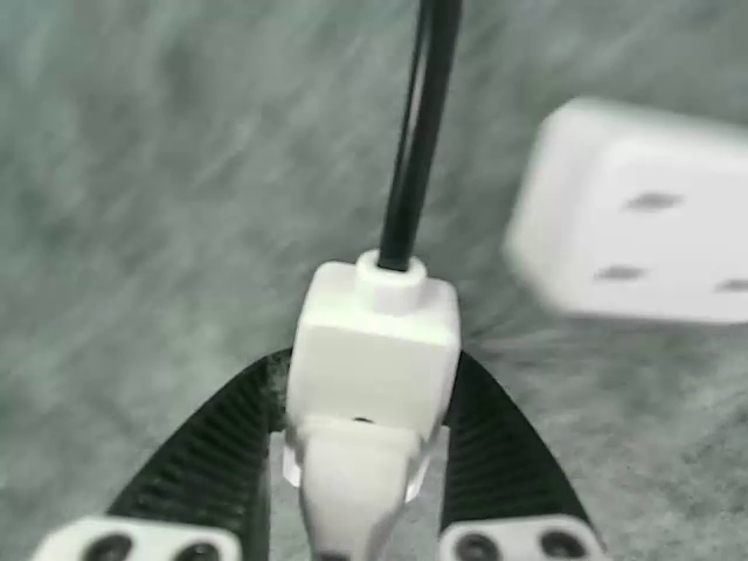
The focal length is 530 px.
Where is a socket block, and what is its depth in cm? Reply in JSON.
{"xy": [637, 212], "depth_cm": 7.4}
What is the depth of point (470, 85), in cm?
8.7
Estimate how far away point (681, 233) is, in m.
0.08
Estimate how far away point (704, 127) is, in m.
0.09
